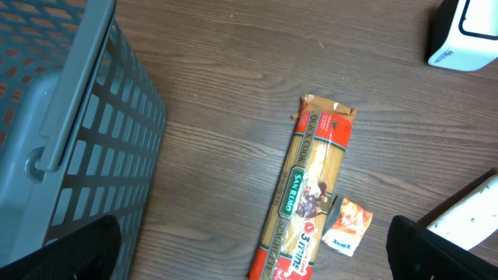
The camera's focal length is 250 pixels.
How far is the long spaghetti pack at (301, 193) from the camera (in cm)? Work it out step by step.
Real span ~ 8.5 cm
Edges: (277, 186), (331, 202)
Span in pixels = sqrt((331 - 277)**2 + (202 - 186)**2) = 56 px
Depth = focal length * real span / span in pixels = 250 * 8.5 / 56 = 37.9 cm
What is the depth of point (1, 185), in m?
0.370
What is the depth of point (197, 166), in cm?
41.4
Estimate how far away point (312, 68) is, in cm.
44.5
